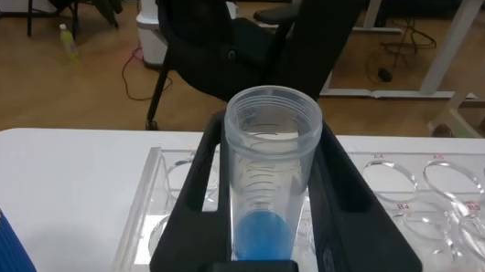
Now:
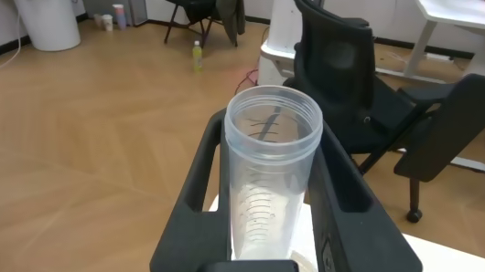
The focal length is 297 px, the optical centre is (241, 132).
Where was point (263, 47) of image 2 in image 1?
[138, 18]
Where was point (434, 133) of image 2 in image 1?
[298, 55]
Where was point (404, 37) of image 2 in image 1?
out of view
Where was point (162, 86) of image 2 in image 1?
[32, 83]
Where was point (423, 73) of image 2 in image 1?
hidden
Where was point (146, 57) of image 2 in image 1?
[7, 56]
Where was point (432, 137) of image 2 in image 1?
[298, 60]
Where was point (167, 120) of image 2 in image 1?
[43, 119]
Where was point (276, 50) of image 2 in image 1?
[153, 19]
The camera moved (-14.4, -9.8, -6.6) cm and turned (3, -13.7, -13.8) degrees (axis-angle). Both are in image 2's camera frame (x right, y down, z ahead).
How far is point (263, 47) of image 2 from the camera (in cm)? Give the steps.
Match in image 1: (138, 18)
Lens distortion: small
Without the rotation = (138, 18) rotated by (-3, 13.7, 13.8) degrees = (239, 28)
Disparity in x = 239 − 263 = -24 px
Pixels from centre = 239 − 241 = -2 px
Depth = (focal length × move right − pixels from centre × move ahead) ÷ disparity = (297 × (-14.4) − (-2) × (-6.6)) ÷ (-24) = (-4276.8 − 13.2) ÷ (-24) = -4290 ÷ (-24) = 178.8 cm
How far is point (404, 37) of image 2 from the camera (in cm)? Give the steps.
Match in image 1: out of view, so can't triangulate
Depth by eye ≈ 276.5 cm
